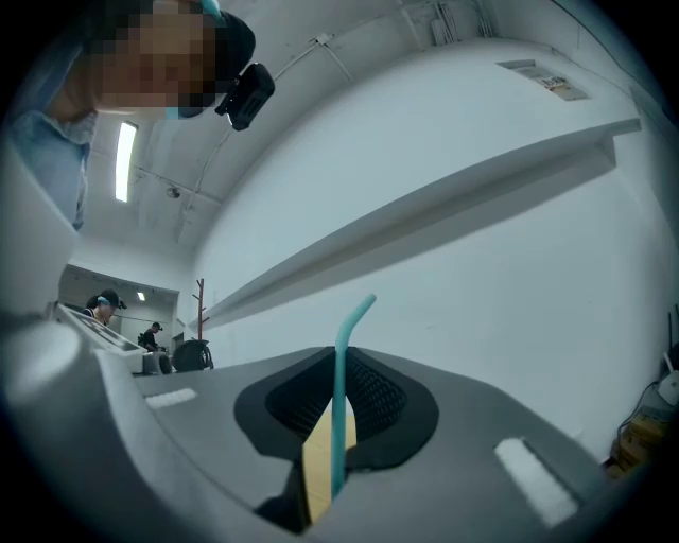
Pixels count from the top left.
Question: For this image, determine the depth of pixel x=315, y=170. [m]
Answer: 0.806 meters

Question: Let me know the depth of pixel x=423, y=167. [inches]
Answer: 17.9 inches

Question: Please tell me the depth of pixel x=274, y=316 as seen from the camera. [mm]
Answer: 956 millimeters

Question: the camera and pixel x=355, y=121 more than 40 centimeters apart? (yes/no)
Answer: Yes

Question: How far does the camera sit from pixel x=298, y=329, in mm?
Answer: 814 millimeters

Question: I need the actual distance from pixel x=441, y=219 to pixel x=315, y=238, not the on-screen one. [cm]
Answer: 50.7 centimeters

